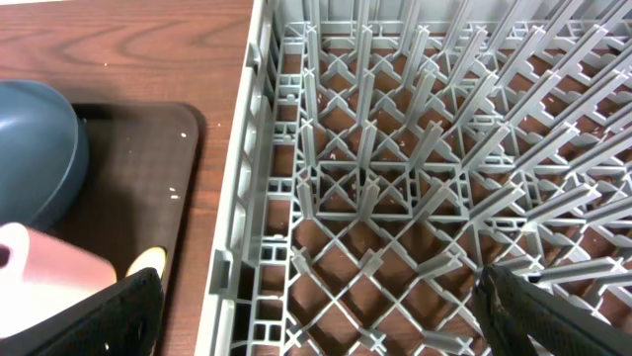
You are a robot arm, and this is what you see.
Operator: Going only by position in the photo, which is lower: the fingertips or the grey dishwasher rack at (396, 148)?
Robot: The fingertips.
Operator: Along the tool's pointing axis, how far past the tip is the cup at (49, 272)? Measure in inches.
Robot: About 4.3 inches.
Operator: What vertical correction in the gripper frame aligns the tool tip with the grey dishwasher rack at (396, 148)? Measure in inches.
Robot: Down: 1.6 inches.
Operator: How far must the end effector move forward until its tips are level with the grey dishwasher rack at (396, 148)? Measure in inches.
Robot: About 9.5 inches.
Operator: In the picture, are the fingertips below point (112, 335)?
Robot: No.
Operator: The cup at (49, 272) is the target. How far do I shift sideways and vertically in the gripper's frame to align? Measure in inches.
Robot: Left: 7.6 inches; down: 3.5 inches.
